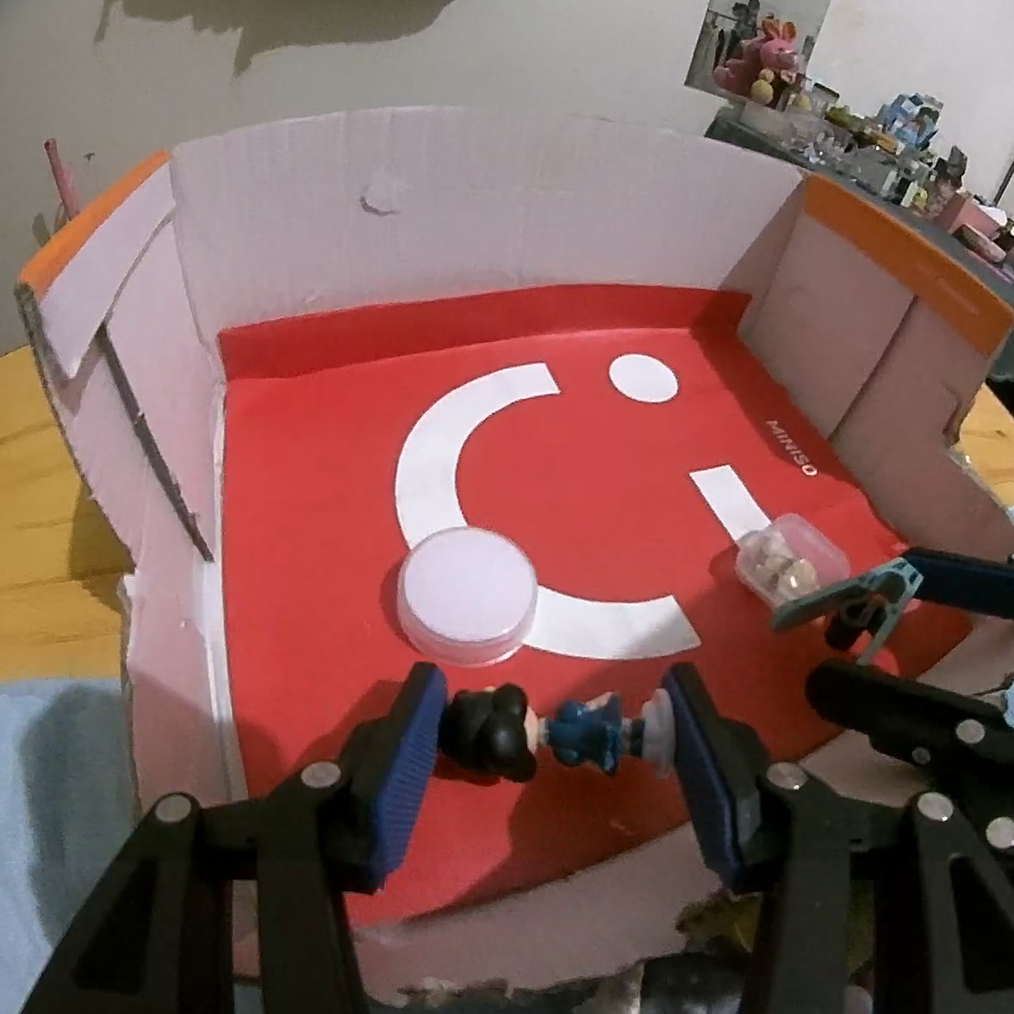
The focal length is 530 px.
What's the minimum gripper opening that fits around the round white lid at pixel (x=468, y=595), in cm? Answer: 3.8
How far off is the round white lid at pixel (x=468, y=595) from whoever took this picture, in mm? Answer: 138
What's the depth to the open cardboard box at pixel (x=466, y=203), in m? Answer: 0.165
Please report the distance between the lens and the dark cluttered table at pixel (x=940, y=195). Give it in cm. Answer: 79.9
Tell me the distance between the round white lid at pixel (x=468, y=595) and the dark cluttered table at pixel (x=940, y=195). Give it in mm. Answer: 1438
